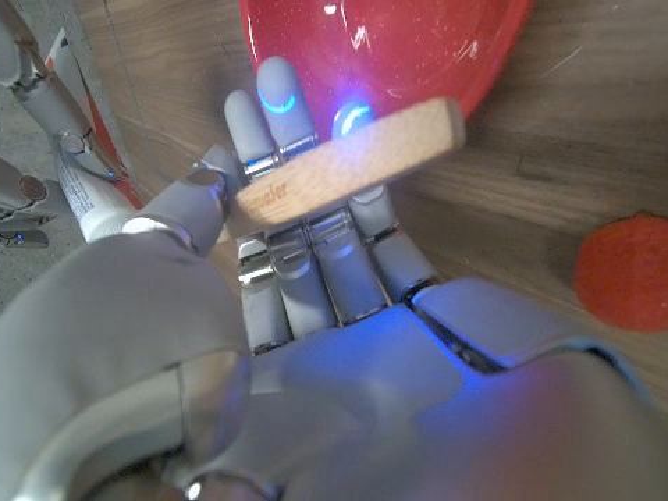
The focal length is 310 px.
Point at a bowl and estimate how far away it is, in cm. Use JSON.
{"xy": [384, 41], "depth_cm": 18.7}
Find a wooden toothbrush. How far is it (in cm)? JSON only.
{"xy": [348, 159], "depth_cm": 9.9}
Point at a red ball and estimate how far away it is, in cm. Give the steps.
Position in the image: (649, 272)
Opposite edges: (635, 331), (663, 217)
Apparent size = √((663 − 635)² + (331 − 217)²) = 117 px
Real size ≈ 4.3 cm
Distance = focal length × real size ÷ apparent size = 310 × 4.3 ÷ 117 = 11.4 cm
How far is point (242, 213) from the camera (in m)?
0.111
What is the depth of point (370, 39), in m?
0.193
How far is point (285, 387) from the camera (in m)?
0.065
